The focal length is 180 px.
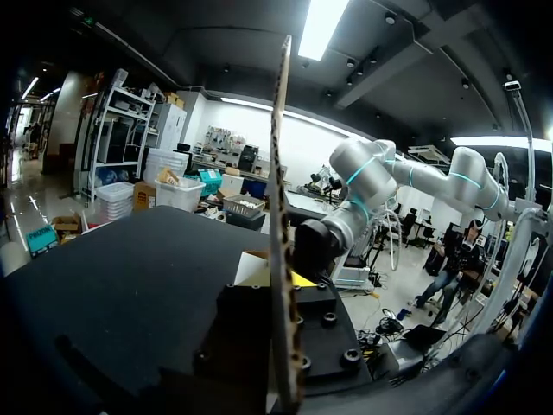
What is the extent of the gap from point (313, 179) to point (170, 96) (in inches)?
143.99

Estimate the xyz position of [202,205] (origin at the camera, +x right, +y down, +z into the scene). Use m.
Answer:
(-0.656, 0.020, 1.498)

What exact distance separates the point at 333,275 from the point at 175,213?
137.6 cm

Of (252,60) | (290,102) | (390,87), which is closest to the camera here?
(390,87)

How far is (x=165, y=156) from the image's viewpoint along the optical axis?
154.7 cm

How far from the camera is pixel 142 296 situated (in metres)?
0.218

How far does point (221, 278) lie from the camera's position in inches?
14.18

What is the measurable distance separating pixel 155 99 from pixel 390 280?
5.525m

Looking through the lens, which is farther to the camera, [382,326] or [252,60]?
[252,60]

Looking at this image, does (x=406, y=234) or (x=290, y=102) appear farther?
(x=406, y=234)

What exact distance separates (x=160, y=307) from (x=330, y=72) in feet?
13.760

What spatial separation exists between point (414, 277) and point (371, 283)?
4.629 ft

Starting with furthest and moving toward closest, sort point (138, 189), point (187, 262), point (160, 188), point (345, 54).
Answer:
point (345, 54), point (138, 189), point (160, 188), point (187, 262)

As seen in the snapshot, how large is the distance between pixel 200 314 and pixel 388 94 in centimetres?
447.0

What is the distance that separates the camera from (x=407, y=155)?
4535 millimetres

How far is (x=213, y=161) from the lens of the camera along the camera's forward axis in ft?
15.021

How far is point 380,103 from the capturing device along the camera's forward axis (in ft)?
11.344

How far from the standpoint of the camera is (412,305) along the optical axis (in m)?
1.501

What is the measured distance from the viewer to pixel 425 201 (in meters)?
4.823

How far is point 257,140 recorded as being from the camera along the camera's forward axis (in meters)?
4.789

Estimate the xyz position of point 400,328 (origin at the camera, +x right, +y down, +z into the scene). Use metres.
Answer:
(1.101, 1.132, 1.061)

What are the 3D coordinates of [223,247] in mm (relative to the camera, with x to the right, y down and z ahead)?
(-158, 129, 501)

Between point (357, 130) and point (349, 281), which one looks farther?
point (357, 130)
